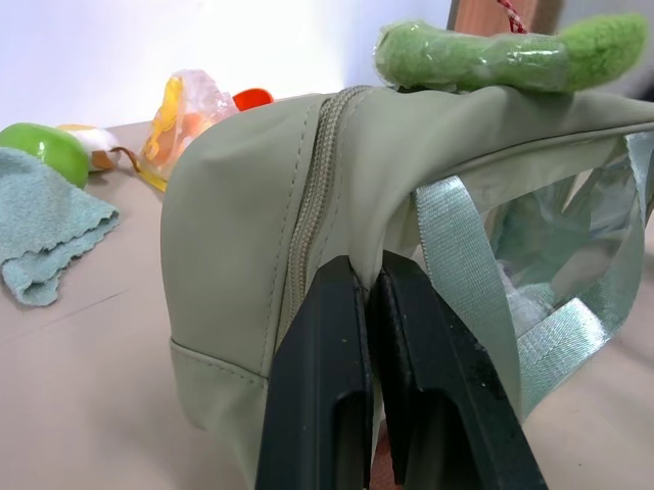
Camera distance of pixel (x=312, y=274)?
Approximately 11.4 cm.

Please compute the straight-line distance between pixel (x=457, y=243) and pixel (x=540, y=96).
Approximately 5.6 cm.

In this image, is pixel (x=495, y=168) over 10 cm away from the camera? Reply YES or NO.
YES.

